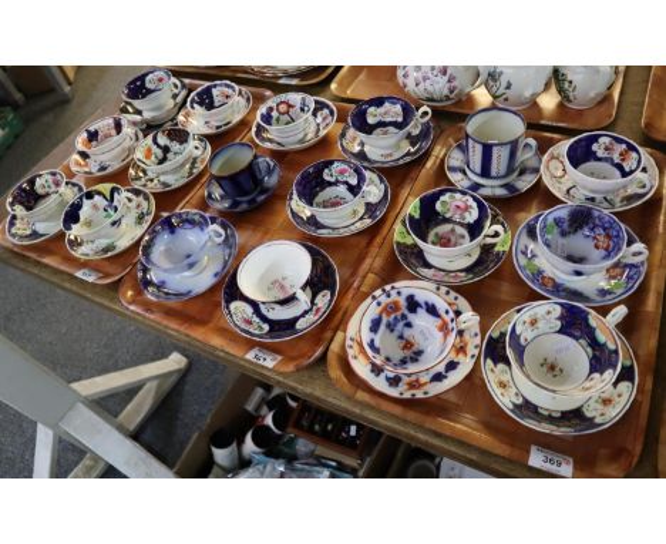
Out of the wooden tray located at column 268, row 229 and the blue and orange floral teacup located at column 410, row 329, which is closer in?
the blue and orange floral teacup

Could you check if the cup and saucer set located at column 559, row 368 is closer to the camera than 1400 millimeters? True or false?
true

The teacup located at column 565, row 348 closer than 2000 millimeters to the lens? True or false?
true

